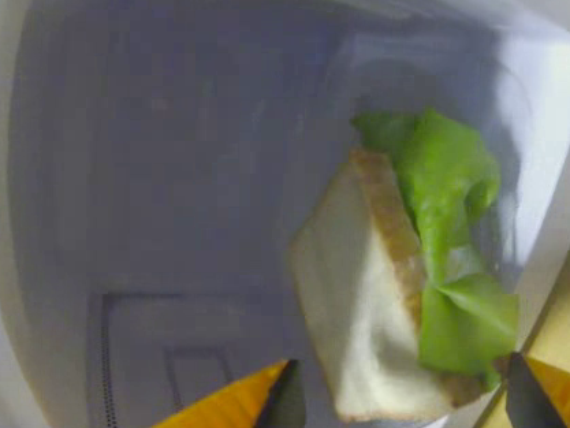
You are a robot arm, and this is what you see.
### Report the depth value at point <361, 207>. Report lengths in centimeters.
16.2 cm

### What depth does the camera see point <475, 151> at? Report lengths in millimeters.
146 mm

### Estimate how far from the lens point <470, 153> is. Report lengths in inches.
5.7 in

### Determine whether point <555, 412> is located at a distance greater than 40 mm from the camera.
Yes

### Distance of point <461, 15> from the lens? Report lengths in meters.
0.143 m

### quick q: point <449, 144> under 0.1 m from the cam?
No

